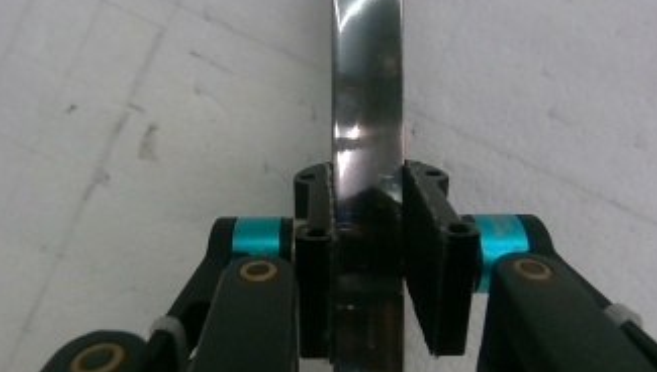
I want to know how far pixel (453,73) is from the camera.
123 mm
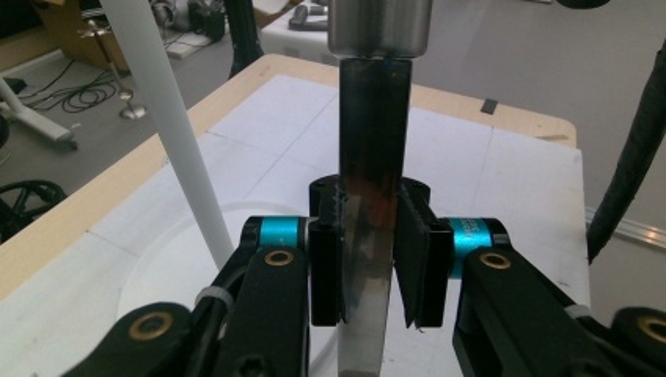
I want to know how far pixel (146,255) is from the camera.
342 mm
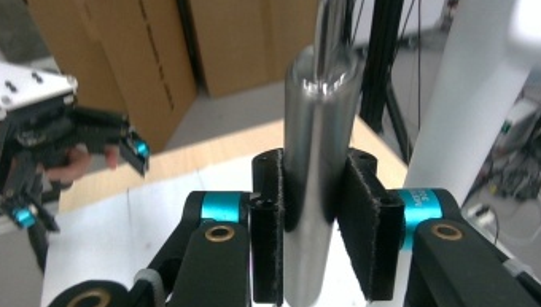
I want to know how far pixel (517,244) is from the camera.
1224 mm
